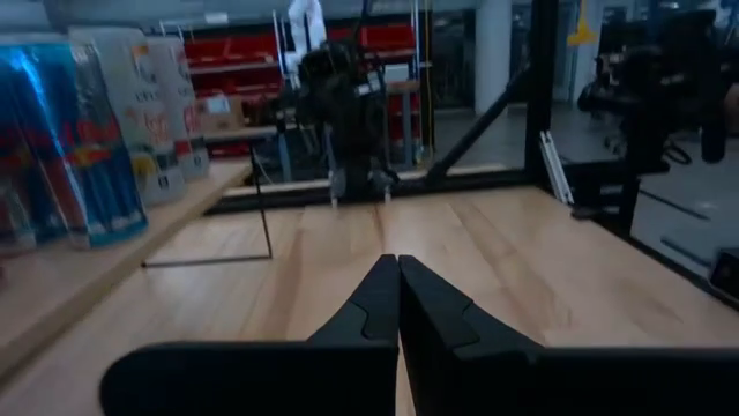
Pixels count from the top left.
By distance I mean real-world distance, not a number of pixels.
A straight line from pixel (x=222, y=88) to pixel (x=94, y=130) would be 4.34 m long.
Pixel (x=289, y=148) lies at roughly 3.14 m from the camera.
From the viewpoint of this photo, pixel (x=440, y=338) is 0.06 m away.
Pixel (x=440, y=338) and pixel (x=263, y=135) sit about 2.90 m from each other.
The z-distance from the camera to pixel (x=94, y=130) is 0.24 m.
